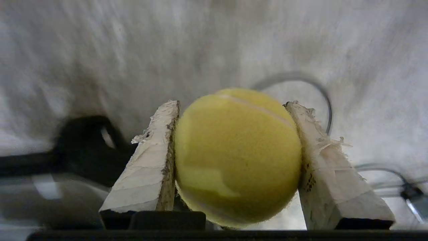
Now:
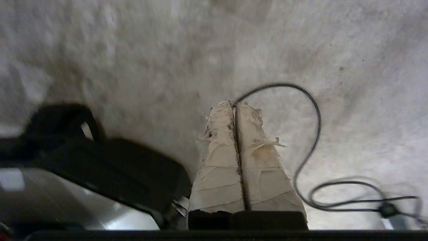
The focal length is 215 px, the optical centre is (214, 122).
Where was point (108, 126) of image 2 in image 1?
[126, 132]
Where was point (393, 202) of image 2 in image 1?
[418, 186]
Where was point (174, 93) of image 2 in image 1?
[185, 97]
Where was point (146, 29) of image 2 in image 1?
[154, 40]
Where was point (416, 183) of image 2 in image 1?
out of view
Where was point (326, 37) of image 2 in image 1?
[329, 27]
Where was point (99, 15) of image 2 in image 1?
[109, 32]
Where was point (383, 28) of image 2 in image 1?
[387, 11]
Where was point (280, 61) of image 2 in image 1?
[285, 56]
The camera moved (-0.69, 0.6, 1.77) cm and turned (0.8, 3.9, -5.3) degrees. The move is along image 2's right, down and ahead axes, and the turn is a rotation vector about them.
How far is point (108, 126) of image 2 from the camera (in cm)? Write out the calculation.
In image 1: (126, 132)
Lens distortion: small
Corrected for the turn = (126, 132) rotated by (-0.8, -3.9, 5.3) degrees = (108, 126)
Parallax in x = 108 − 108 = 0 px, too small to triangulate
Depth by eye ≈ 50.2 cm
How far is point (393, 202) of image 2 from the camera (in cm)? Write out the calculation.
In image 1: (418, 186)
Lens distortion: small
Corrected for the turn = (418, 186) rotated by (-0.8, -3.9, 5.3) degrees = (386, 202)
Parallax in x = 386 − 393 = -7 px, too small to triangulate
Depth by eye ≈ 59.0 cm
